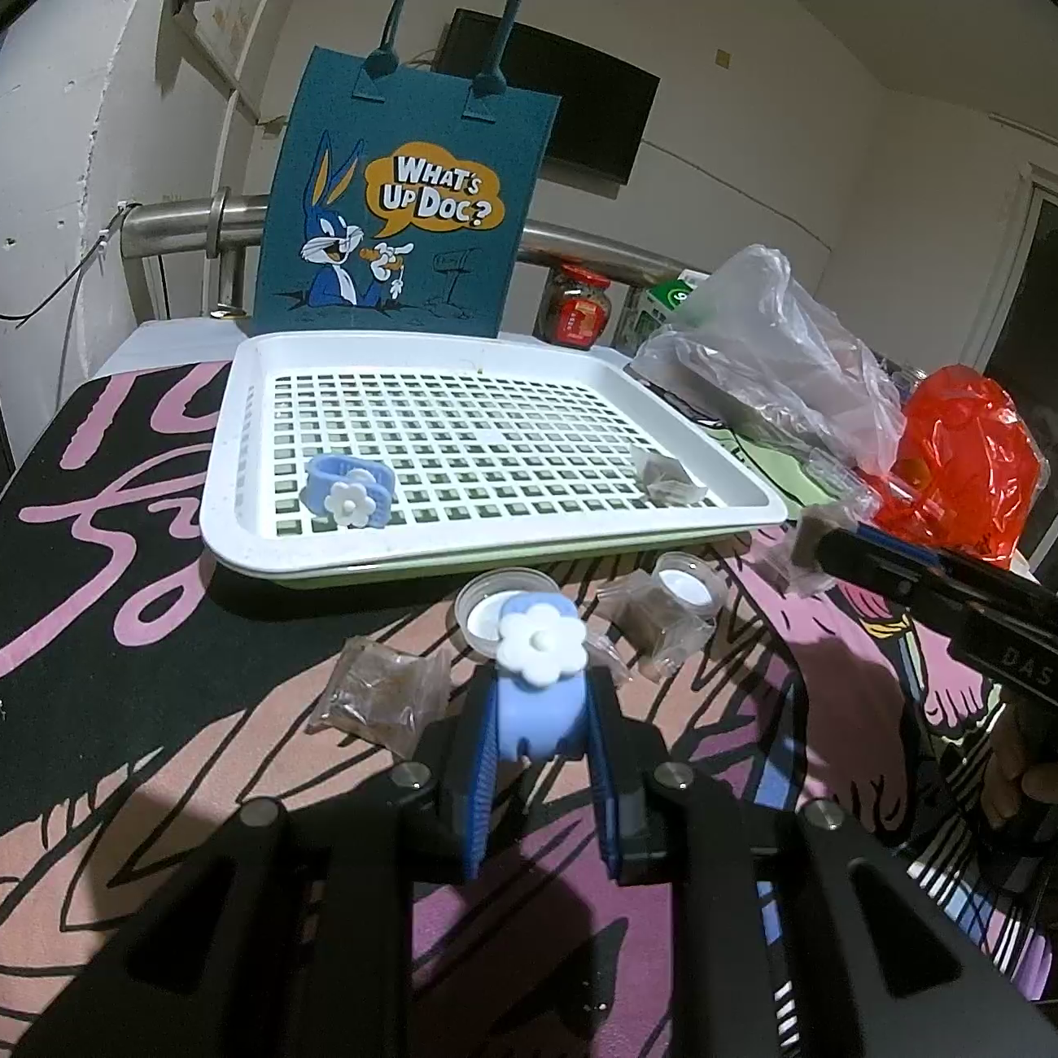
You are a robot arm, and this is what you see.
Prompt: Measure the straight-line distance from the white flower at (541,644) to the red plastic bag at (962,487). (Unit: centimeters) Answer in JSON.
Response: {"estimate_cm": 49.5}

